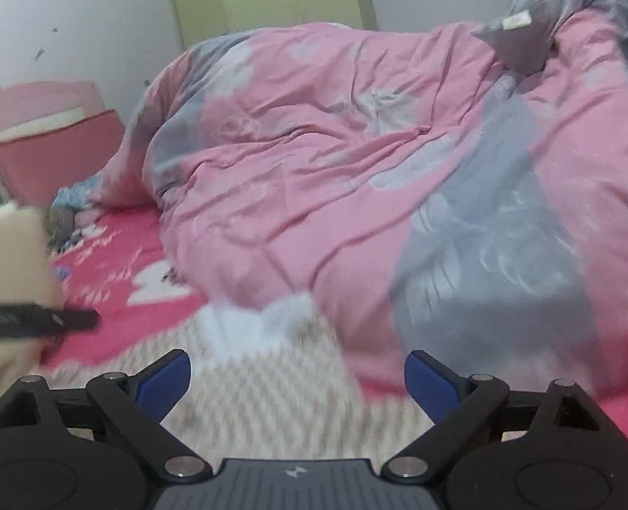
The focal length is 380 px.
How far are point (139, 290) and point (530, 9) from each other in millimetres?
677

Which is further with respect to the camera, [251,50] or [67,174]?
[67,174]

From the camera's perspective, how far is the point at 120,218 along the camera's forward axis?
96.9cm

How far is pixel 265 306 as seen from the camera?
1.198 ft

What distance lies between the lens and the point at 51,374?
0.325 m

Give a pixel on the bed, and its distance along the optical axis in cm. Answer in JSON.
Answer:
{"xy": [127, 290], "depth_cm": 54.6}

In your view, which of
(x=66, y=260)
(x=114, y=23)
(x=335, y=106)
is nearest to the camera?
(x=335, y=106)

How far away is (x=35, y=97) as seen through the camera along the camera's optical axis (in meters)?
1.097

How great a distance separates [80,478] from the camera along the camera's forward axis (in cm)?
4.4

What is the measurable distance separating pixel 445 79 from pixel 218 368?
1.587 feet

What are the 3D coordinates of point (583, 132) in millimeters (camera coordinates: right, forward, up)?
(210, 231, 97)

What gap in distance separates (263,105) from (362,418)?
1.775 feet

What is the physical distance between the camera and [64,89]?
1220mm

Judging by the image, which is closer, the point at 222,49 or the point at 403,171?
the point at 403,171

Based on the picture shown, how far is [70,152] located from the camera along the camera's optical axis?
3.818 feet

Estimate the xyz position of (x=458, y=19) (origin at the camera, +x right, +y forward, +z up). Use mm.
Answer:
(810, 1708, 1313)

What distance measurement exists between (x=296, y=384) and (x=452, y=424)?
21.5 centimetres

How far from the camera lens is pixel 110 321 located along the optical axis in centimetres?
46.0
